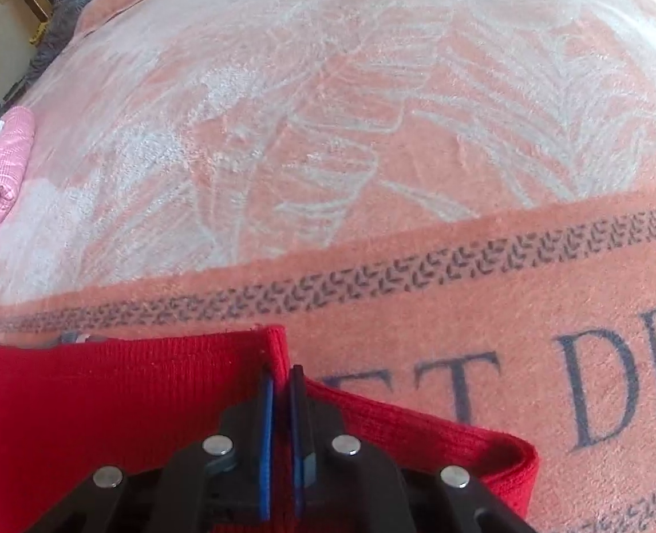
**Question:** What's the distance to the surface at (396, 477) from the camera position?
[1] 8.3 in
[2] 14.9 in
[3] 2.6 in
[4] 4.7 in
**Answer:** 3

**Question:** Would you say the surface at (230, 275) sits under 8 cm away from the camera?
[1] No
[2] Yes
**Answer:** 1

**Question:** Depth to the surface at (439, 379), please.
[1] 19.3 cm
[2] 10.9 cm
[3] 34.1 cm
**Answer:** 2

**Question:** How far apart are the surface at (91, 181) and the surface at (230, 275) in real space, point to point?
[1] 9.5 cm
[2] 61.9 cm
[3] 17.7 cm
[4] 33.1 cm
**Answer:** 3

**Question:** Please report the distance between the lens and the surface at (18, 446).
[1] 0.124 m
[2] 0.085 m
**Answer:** 1

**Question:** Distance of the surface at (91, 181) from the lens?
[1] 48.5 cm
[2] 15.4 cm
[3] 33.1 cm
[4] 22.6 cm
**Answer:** 4

